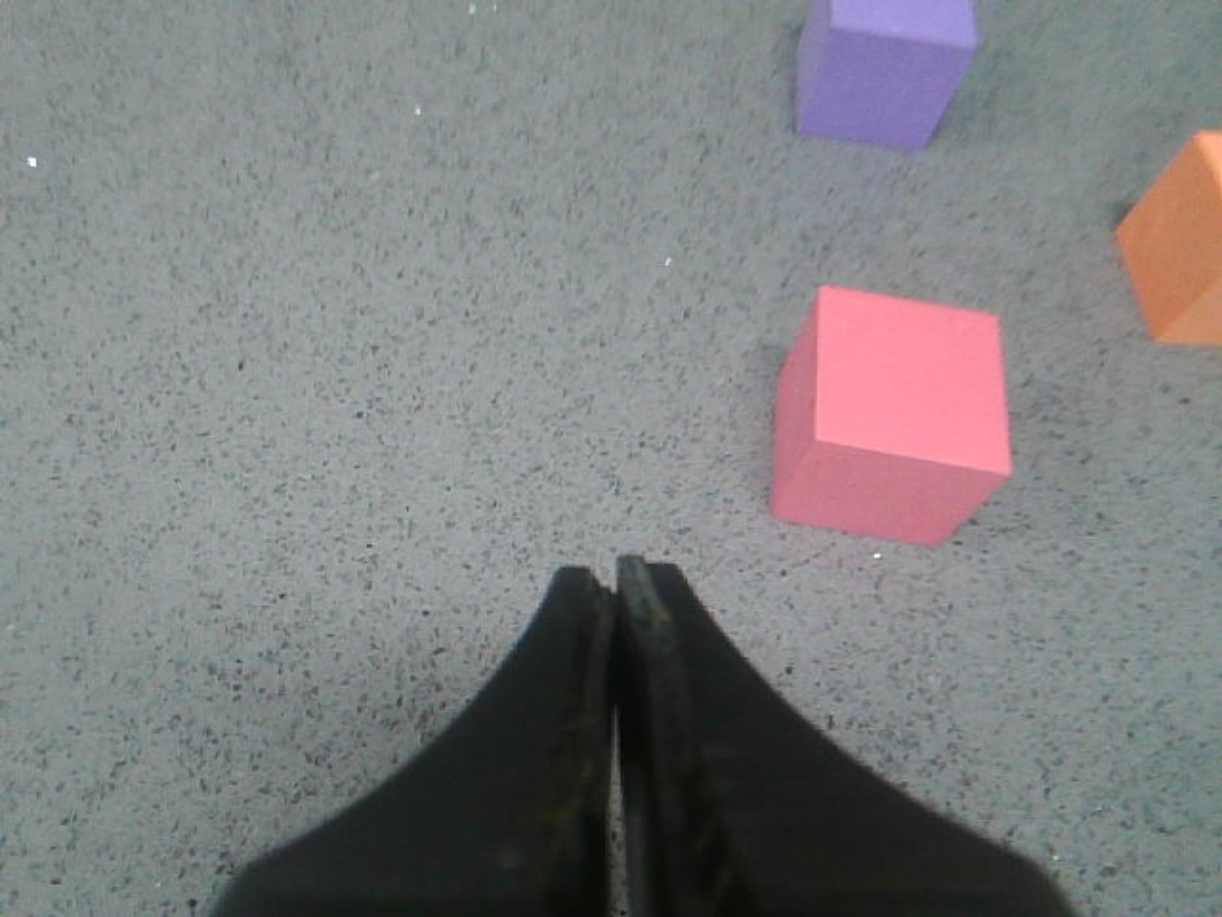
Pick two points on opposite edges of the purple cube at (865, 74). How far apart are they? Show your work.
Real span ≈ 7.4 cm
Opposite edges: (797, 74), (965, 74)
Span in pixels = 965 - 797 = 168 px
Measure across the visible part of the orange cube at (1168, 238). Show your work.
Real span ≈ 7.4 cm
Opposite edges: (1168, 163), (1168, 342)
Span in pixels = 342 - 163 = 179 px
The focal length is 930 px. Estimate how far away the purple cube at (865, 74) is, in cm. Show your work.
Depth = focal length × real span / span in pixels = 930 × 7.4 / 168 = 41.0 cm
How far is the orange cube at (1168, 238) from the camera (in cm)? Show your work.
Depth = focal length × real span / span in pixels = 930 × 7.4 / 179 = 38.4 cm
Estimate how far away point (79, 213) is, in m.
0.377
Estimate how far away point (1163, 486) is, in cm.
35.9
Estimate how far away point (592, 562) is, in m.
0.322
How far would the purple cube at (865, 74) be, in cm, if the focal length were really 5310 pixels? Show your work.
Depth = focal length × real span / span in pixels = 5310 × 7.4 / 168 = 233.9 cm
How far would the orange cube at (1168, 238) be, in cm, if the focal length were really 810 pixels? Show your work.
Depth = focal length × real span / span in pixels = 810 × 7.4 / 179 = 33.5 cm
